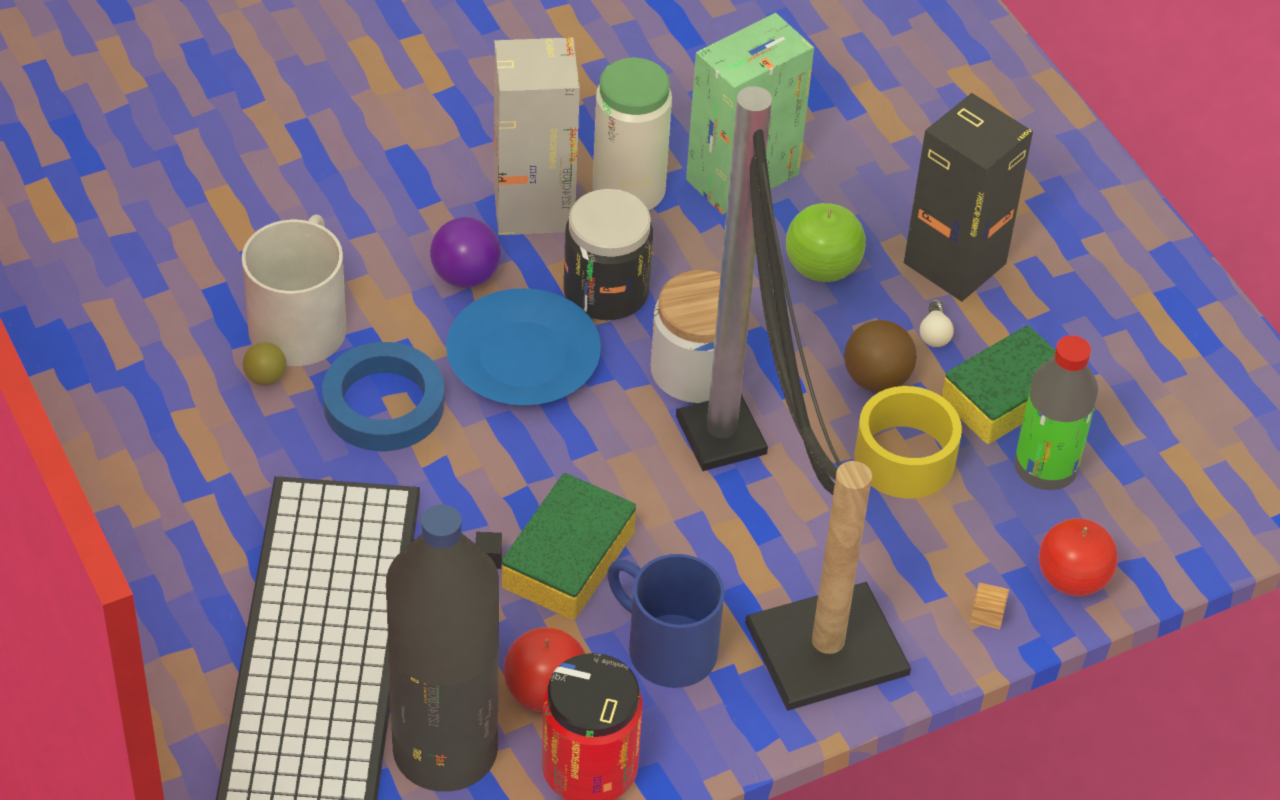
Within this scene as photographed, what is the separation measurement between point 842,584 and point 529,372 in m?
0.43

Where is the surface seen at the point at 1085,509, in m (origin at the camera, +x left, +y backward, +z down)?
(-0.401, -2.652, 0.099)

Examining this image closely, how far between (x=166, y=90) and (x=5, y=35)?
18.5cm

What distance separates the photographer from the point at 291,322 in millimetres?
2675

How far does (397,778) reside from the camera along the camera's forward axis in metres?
2.44

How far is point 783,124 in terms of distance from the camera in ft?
9.28

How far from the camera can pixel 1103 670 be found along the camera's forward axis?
11.147 ft

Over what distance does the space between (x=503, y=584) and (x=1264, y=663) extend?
1206mm

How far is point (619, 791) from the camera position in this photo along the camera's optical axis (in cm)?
242.4

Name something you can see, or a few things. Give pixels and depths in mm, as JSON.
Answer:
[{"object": "jar", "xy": [632, 129], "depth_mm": 2767}]

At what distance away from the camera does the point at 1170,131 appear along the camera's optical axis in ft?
13.02

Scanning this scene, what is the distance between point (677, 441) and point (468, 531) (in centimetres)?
21.5

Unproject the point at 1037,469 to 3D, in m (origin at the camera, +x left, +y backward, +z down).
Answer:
(-0.357, -2.647, 0.062)

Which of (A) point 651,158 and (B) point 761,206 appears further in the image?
(A) point 651,158

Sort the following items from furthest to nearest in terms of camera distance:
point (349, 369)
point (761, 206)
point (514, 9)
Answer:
point (514, 9) → point (349, 369) → point (761, 206)

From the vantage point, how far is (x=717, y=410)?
8.664 feet

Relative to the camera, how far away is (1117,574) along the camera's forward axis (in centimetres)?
260.7

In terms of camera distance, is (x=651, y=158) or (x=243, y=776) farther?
(x=651, y=158)
